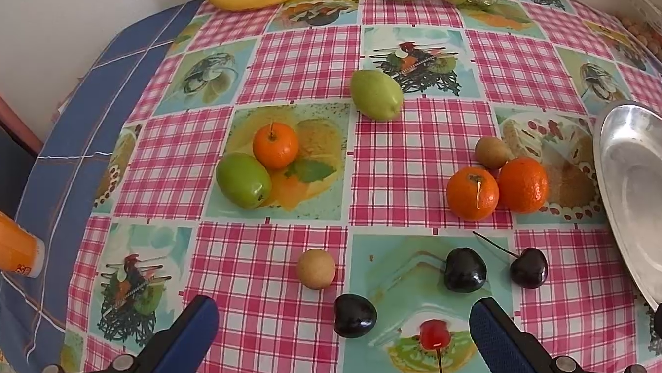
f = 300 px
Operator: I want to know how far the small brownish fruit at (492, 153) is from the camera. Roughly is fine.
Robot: Around 20 centimeters.
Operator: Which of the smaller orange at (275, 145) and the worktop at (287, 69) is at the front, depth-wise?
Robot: The smaller orange sits closer.
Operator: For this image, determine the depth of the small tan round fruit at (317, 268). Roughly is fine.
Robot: 18 centimeters from the camera.
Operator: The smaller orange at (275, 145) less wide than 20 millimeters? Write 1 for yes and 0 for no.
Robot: 0
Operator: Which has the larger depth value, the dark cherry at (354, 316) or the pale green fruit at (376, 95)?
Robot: I think the pale green fruit.
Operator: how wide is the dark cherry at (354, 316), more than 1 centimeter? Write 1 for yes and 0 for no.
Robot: 1
